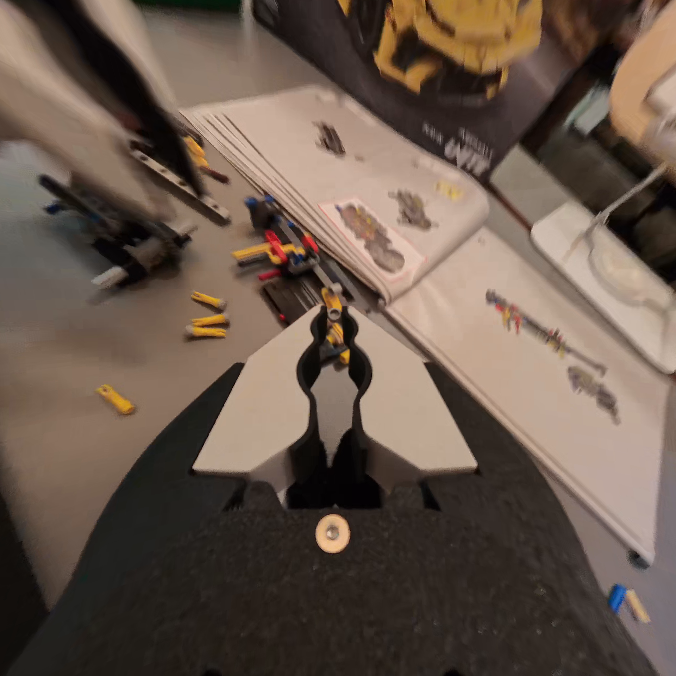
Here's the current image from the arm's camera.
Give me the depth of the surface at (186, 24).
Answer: About 12.9 inches from the camera.
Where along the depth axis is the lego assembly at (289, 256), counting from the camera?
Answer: I'd estimate 7.9 inches.
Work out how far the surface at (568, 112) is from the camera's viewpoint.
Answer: 69.6 inches, roughly.
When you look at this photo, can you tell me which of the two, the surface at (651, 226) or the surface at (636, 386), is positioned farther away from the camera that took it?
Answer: That would be the surface at (651, 226).
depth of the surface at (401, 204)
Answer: I'd say 11.2 inches.
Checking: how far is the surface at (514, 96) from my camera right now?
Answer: The camera is 11.3 inches from the surface at (514, 96).
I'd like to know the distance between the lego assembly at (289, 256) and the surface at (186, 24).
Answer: It's about 14.2 inches.
